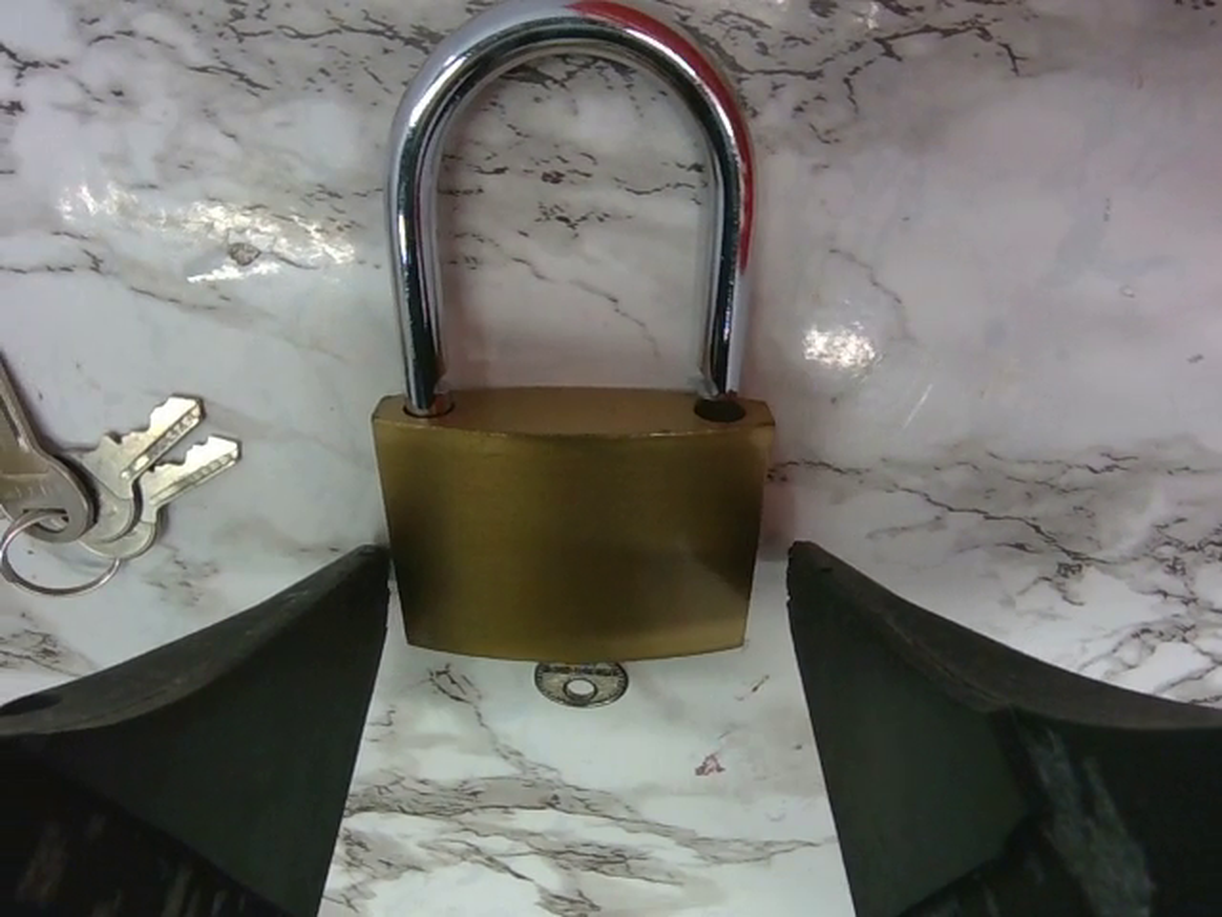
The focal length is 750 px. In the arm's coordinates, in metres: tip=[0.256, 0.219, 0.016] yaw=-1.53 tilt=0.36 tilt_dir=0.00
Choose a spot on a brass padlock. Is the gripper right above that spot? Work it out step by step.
Brass padlock: pixel (569, 524)
Going straight down, the gripper lands at: (585, 561)
Error right in the picture ≈ -0.001 m
Error up in the picture ≈ 0.019 m
Picture right, in the arm's axes = (cos(yaw), sin(yaw)) = (cos(-1.53), sin(-1.53)) = (0.041, -0.999)
Picture up, in the arm's axes = (-sin(yaw), cos(yaw)) = (0.999, 0.041)
Move = error right × picture right + error up × picture up = -0.001 × (0.041, -0.999) + 0.019 × (0.999, 0.041) = (0.019, 0.002) m
Target = tip + move = (0.256, 0.219) + (0.019, 0.002) = (0.275, 0.221) m
Distance to move = √(0.019² + 0.002²) = 0.019 m
Lined up (within 0.02 m)? 0.019 < 0.02, so yes
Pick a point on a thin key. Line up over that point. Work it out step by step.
Thin key: pixel (35, 482)
Going straight down, the gripper lands at: (585, 561)
Error right in the picture ≈ -0.102 m
Error up in the picture ≈ 0.021 m
Picture right, in the arm's axes = (cos(yaw), sin(yaw)) = (cos(-1.53), sin(-1.53)) = (0.041, -0.999)
Picture up, in the arm's axes = (-sin(yaw), cos(yaw)) = (0.999, 0.041)
Move = error right × picture right + error up × picture up = -0.102 × (0.041, -0.999) + 0.021 × (0.999, 0.041) = (0.017, 0.103) m
Target = tip + move = (0.256, 0.219) + (0.017, 0.103) = (0.273, 0.322) m
Distance to move = √(0.017² + 0.103²) = 0.104 m
Lined up before moving (within 0.02 m)? 0.104 ≥ 0.02, so no
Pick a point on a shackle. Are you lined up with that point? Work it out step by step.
Shackle: pixel (516, 33)
Going straight down, the gripper lands at: (585, 561)
Error right in the picture ≈ -0.005 m
Error up in the picture ≈ 0.091 m
Picture right, in the arm's axes = (cos(yaw), sin(yaw)) = (cos(-1.53), sin(-1.53)) = (0.041, -0.999)
Picture up, in the arm's axes = (-sin(yaw), cos(yaw)) = (0.999, 0.041)
Move = error right × picture right + error up × picture up = -0.005 × (0.041, -0.999) + 0.091 × (0.999, 0.041) = (0.091, 0.009) m
Target = tip + move = (0.256, 0.219) + (0.091, 0.009) = (0.347, 0.228) m
Distance to move = √(0.091² + 0.009²) = 0.091 m
Lined up (within 0.02 m)? 0.091 ≥ 0.02, so no
